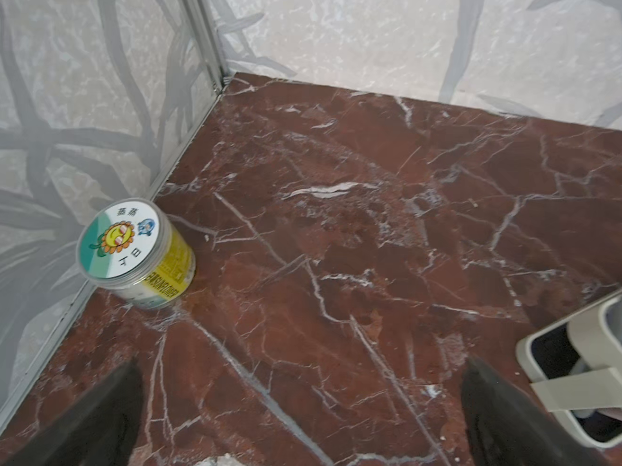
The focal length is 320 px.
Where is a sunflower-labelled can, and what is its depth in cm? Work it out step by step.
Location: (136, 256)
Edge pixels: (99, 212), (169, 301)
Apparent span = √((169 - 99)² + (301 - 212)²) = 113 px
Actual span ≈ 11.1 cm
Distance from the camera = focal length × actual span / apparent span = 320 × 11.1 / 113 = 31.4 cm
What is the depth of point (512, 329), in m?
0.31
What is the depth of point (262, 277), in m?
0.36
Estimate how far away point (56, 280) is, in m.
0.39
